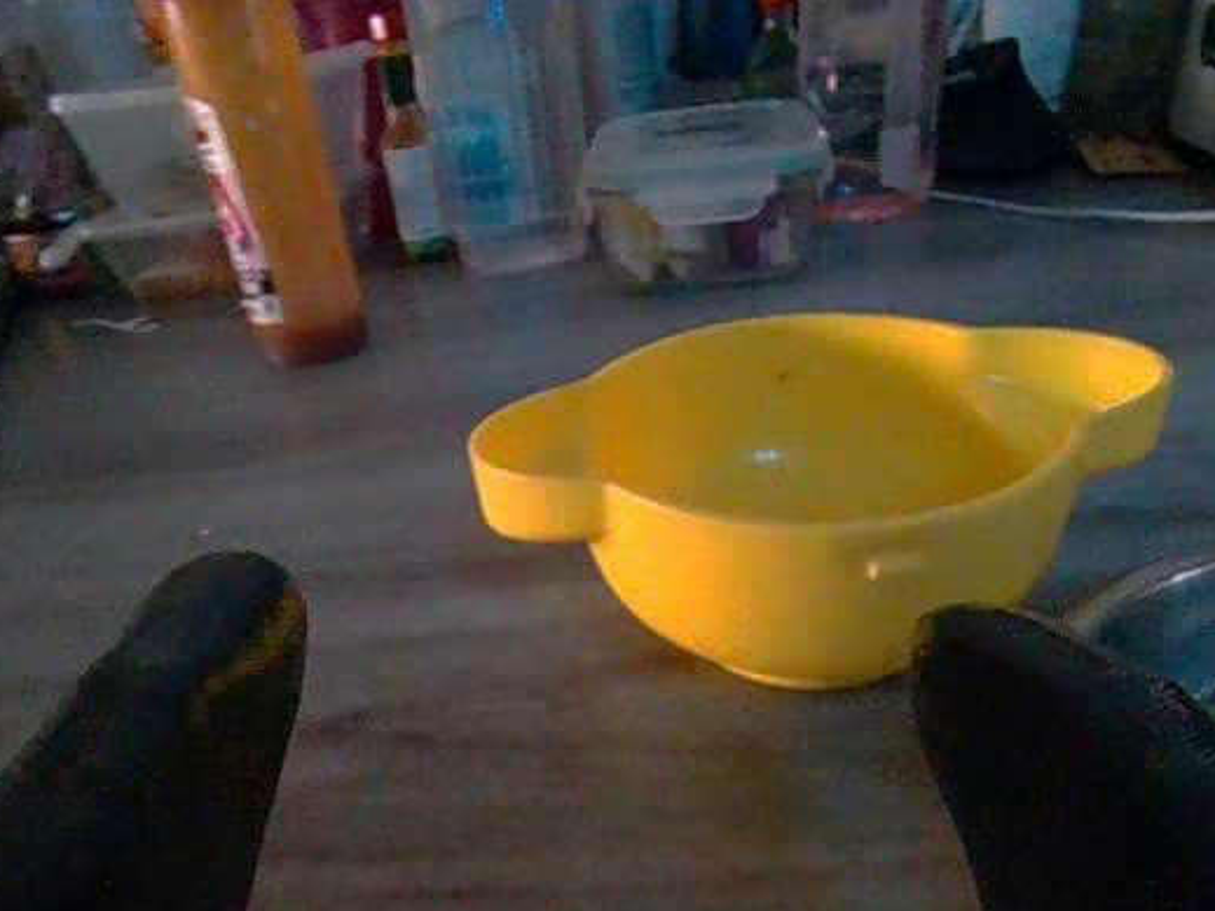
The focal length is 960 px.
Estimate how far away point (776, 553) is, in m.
0.16
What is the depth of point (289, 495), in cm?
31.5
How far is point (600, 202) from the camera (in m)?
0.42
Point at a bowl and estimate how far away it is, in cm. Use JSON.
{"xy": [783, 485], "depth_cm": 23.8}
